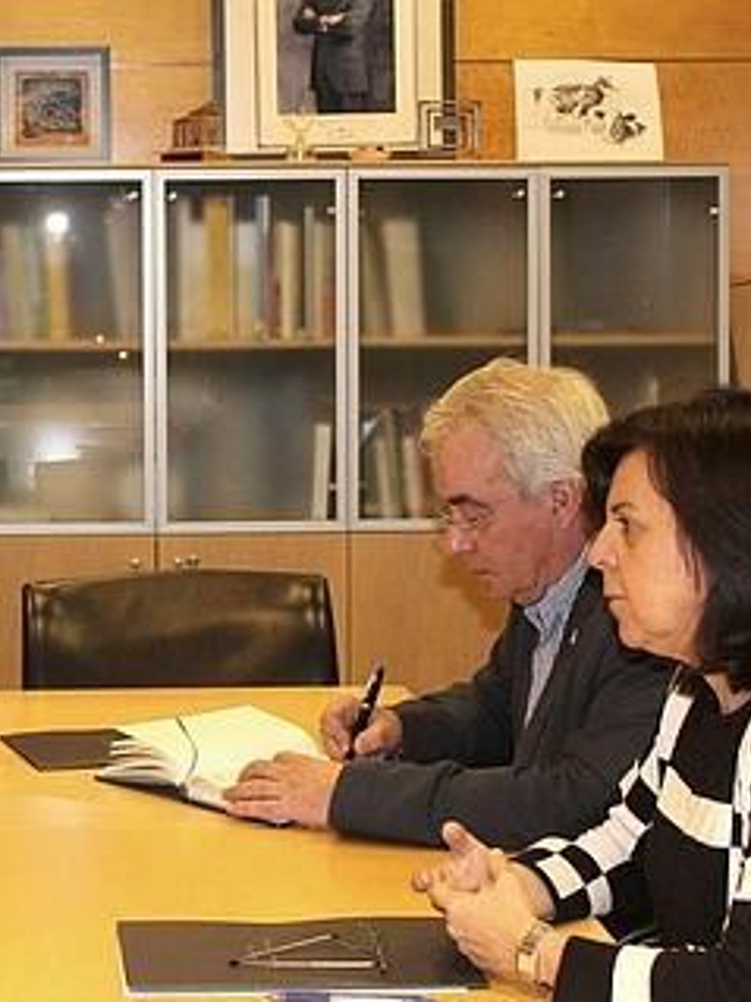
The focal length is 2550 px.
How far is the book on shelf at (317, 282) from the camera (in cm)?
576.2
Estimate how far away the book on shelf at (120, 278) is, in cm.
578.5
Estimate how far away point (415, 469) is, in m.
5.76
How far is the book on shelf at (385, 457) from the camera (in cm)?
577.7
